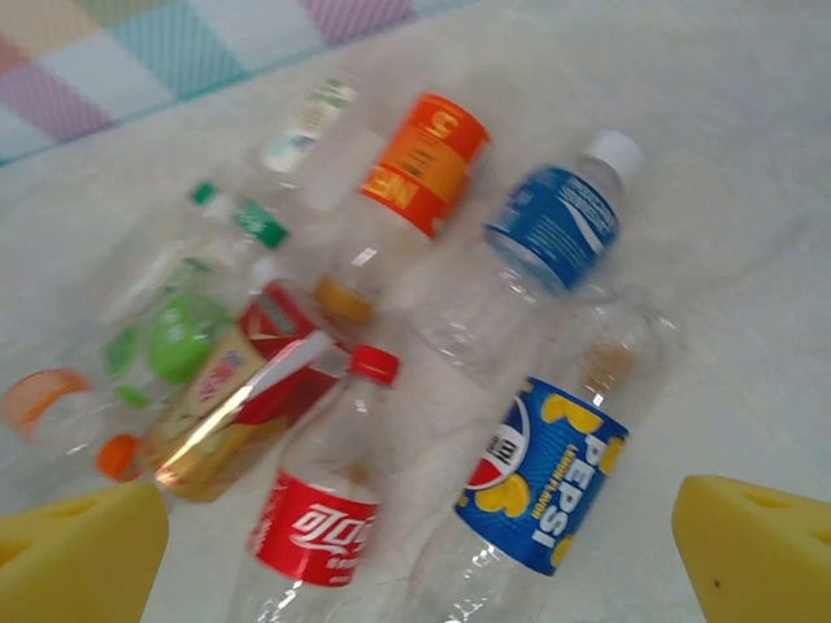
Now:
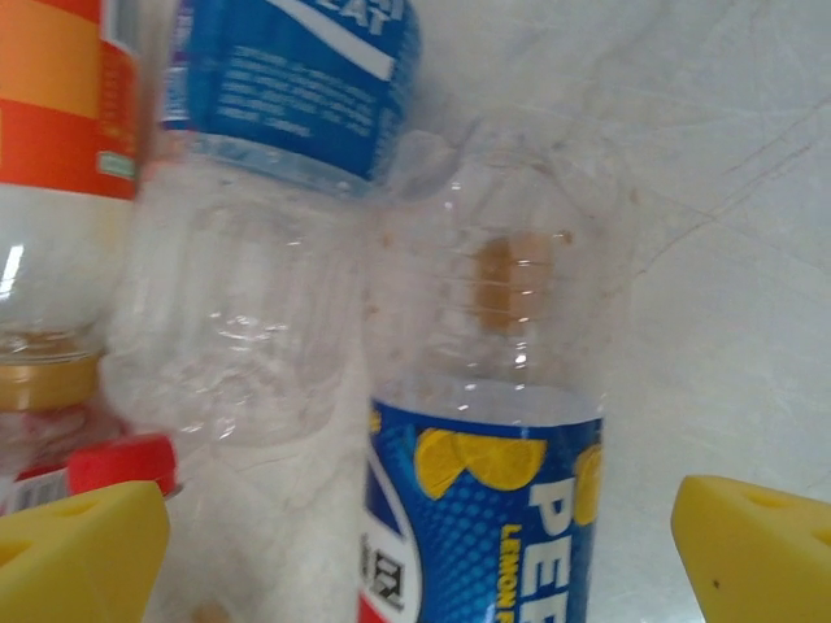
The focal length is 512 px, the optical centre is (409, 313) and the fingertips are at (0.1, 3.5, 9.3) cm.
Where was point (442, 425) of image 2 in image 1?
[562, 394]
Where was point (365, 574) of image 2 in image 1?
[492, 449]
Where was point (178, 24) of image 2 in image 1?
[521, 194]
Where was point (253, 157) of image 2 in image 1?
[526, 258]
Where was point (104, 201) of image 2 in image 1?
[426, 238]
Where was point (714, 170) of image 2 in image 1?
[734, 360]
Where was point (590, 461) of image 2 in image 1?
[615, 446]
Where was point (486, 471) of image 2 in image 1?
[573, 420]
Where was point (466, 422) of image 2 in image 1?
[574, 397]
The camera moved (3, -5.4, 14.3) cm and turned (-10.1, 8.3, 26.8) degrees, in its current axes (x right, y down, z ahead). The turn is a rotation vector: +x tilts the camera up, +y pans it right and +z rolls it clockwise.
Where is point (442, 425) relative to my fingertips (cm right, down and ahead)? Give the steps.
Same point in image 1: (562, 394)
Lens distortion: small
Corrected for the turn = (562, 394) rotated by (10.1, -8.3, -26.8) degrees = (485, 247)
Parallax in y = 247 − 425 = -178 px
Pixels from centre = 247 − 313 = -66 px
Depth = (focal length × move down − pixels from centre × move ahead) ÷ parallax = (512 × (-5.4) − (-66) × 14.3) ÷ (-178) = (-2764.8 − (-943.8)) ÷ (-178) = -1821 ÷ (-178) = 10.2 cm
Right of the camera = (x − centre x) × depth ÷ focal length = (442 − 409) × 10.2 ÷ 512 = 0.7 cm
Down from the camera = (y − centre y) × depth ÷ focal length = (425 − 313) × 10.2 ÷ 512 = 2.2 cm
From the fingertips = (right, down, depth) − fingertips = (0.7, 2.2, 10.2) − (0.1, 3.5, 9.3) = (0.6, -1.3, 0.9) cm
Between the fingers? maybe
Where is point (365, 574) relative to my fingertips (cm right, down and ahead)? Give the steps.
Same point in image 1: (492, 449)
Lens distortion: small
Corrected for the turn = (492, 449) rotated by (10.1, -8.3, -26.8) degrees = (448, 324)
Parallax in y = 324 − 574 = -250 px
Pixels from centre = 324 − 313 = 11 px
Depth = (focal length × move down − pixels from centre × move ahead) ÷ parallax = (512 × (-5.4) − 11 × 14.3) ÷ (-250) = (-2764.8 − 157.3) ÷ (-250) = -2922.1 ÷ (-250) = 11.7 cm
Right of the camera = (x − centre x) × depth ÷ focal length = (365 − 409) × 11.7 ÷ 512 = -1.0 cm
Down from the camera = (y − centre y) × depth ÷ focal length = (574 − 313) × 11.7 ÷ 512 = 6.0 cm
From the fingertips = (right, down, depth) − fingertips = (-1.0, 6.0, 11.7) − (0.1, 3.5, 9.3) = (-1.1, 2.5, 2.4) cm
Between the fingers? no
